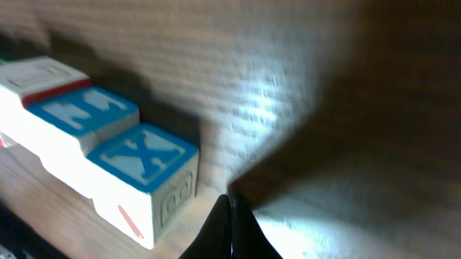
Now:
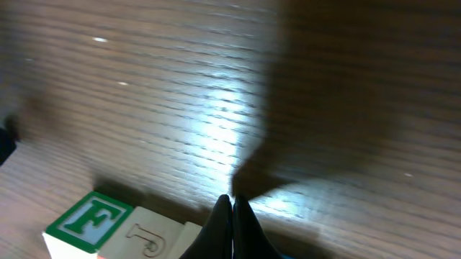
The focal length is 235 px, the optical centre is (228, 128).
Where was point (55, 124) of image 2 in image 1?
out of view
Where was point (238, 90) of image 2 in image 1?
out of view
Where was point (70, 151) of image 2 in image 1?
out of view
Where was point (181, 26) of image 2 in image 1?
out of view
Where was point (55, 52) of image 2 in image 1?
out of view
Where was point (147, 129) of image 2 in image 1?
out of view
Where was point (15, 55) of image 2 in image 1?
out of view
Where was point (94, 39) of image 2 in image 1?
out of view
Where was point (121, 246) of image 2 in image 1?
out of view
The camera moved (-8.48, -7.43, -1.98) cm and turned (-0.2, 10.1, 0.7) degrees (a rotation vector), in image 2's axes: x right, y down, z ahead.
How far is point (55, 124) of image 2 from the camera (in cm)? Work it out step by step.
In image 1: out of view, so can't triangulate
Depth by eye ~ 12.2 cm
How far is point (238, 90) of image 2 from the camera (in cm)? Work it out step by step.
In image 1: out of view, so can't triangulate
Depth by eye ~ 8.1 cm
